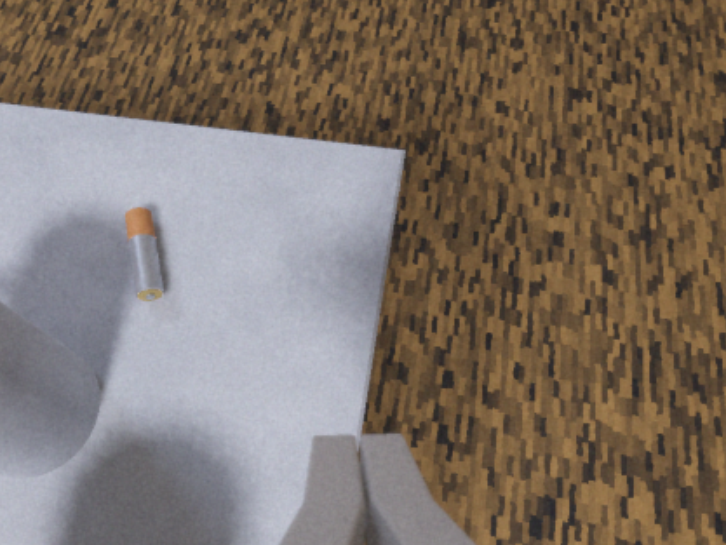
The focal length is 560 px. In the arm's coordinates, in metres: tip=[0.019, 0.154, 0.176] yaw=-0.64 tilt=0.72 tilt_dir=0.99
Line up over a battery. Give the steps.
Battery: pixel (143, 255)
Going straight down, the gripper lands at: (350, 501)
Gap right in the image ≈ -0.101 m
Gap up in the image ≈ 0.121 m
Image right, in the arm's axes = (cos(yaw), sin(yaw)) = (cos(-0.64), sin(-0.64)) = (0.802, -0.597)
Image up, in the arm's axes = (-sin(yaw), cos(yaw)) = (0.597, 0.802)
Move = gap right × image right + gap up × image up = -0.101 × (0.802, -0.597) + 0.121 × (0.597, 0.802) = (-0.009, 0.157) m
Target = tip + move = (0.019, 0.154) + (-0.009, 0.157) = (0.010, 0.311) m
Length of the move = √((-0.009)² + 0.157²) = 0.157 m
Lined up to begin with (within 0.02 m)? 0.157 ≥ 0.02, so no
